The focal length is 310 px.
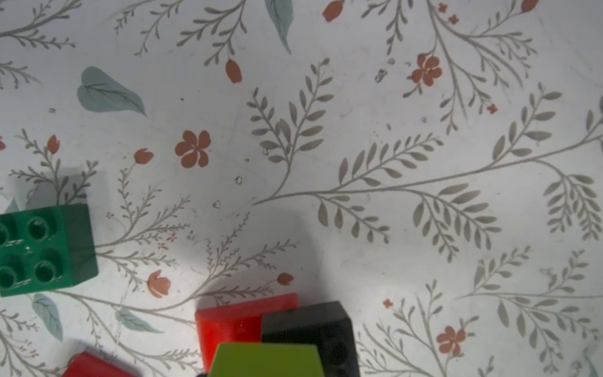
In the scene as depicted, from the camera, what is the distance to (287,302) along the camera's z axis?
135 millimetres

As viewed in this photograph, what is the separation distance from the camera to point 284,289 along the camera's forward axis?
0.140 meters

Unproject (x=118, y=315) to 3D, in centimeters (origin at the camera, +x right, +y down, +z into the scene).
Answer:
(-8.5, 5.5, 13.2)

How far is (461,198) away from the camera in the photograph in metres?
0.149

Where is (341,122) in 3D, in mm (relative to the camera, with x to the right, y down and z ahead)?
(17, -27, 145)

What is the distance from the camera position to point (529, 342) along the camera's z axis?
0.151 metres

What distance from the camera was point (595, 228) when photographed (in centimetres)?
15.5

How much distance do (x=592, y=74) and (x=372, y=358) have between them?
151 mm

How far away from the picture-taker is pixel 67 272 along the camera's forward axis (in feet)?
0.374

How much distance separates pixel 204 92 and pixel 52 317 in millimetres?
121

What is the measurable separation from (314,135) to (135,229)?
9.1cm

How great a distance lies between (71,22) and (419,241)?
0.595ft

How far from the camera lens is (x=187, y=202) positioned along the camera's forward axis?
0.137 meters

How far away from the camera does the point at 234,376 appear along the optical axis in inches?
2.94

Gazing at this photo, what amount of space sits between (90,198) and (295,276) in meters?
0.100

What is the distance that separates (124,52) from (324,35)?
0.090 meters

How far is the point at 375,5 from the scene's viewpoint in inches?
5.81

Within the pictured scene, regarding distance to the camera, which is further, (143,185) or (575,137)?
(575,137)

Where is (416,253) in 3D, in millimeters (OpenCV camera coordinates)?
(50, 28, 147)
